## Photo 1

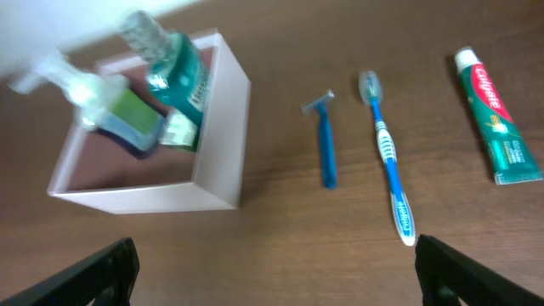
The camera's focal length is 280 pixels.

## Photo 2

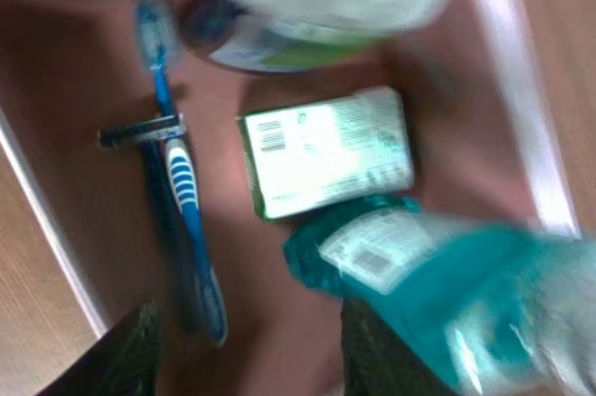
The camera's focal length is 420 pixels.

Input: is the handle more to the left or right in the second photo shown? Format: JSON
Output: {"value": "left"}
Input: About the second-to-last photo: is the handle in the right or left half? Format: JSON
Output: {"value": "right"}
